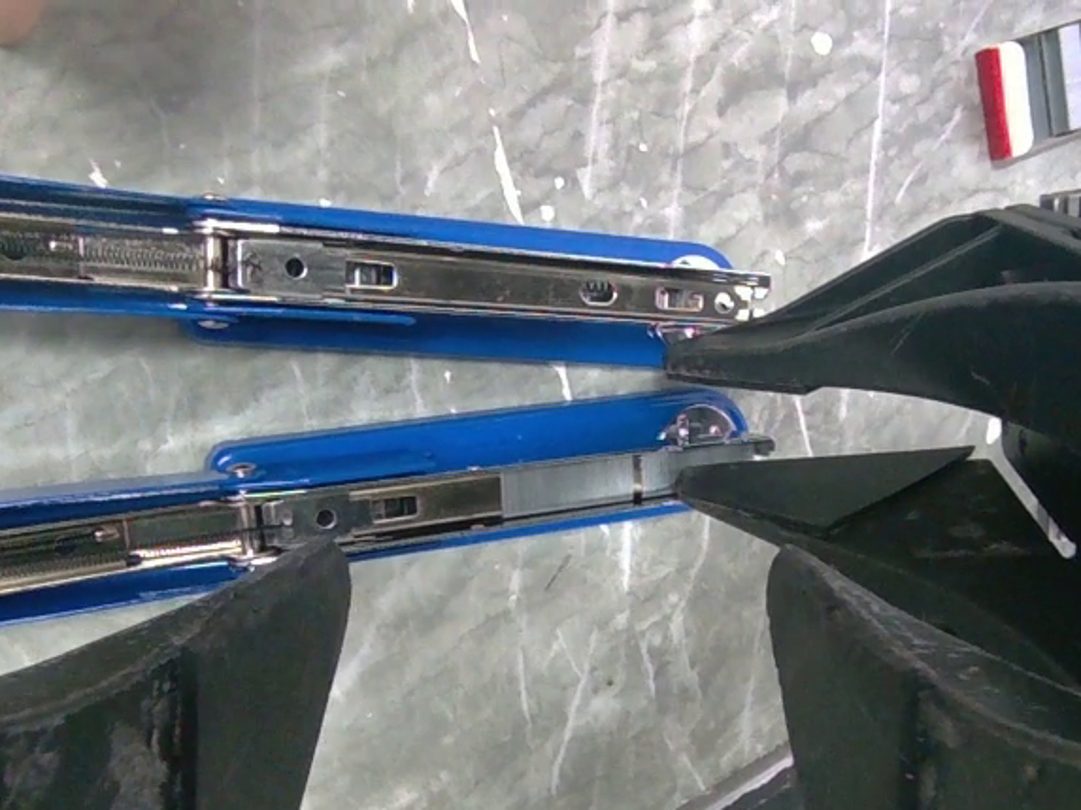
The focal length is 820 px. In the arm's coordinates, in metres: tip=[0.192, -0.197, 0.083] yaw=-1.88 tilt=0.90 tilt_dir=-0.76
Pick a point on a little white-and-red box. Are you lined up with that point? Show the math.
Little white-and-red box: pixel (1059, 80)
Where the gripper would land if lowered straight down: (461, 510)
Error right in the image ~ 0.232 m
Error up in the image ~ 0.140 m
Image right, in the arm's axes = (cos(yaw), sin(yaw)) = (cos(-1.88), sin(-1.88)) = (-0.304, -0.953)
Image up, in the arm's axes = (-sin(yaw), cos(yaw)) = (0.953, -0.304)
Move = error right * image right + error up * image up = 0.232 * (-0.304, -0.953) + 0.140 * (0.953, -0.304) = (0.063, -0.264) m
New position = tip + move = (0.192, -0.197) + (0.063, -0.264) = (0.255, -0.461) m
Distance to move = sqrt(0.063**2 + (-0.264)**2) = 0.271 m
Lined up (within 0.02 m)? 0.271 >= 0.02, so no
